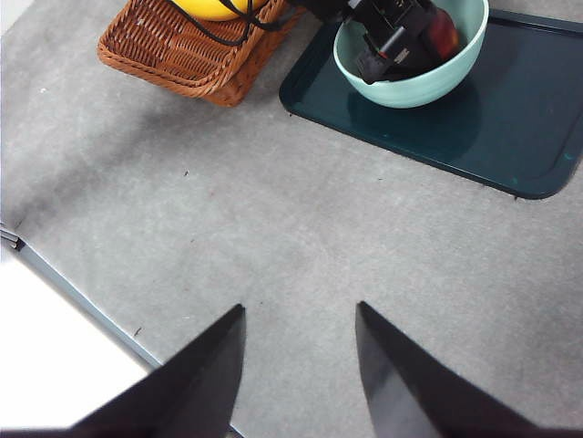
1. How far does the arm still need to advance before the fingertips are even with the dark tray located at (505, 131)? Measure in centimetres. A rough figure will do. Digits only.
23
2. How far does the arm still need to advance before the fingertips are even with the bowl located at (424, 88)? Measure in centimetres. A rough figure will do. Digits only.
22
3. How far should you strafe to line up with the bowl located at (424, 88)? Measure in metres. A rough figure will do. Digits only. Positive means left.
-0.09
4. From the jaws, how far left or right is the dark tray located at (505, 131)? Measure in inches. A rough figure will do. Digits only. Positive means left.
-6
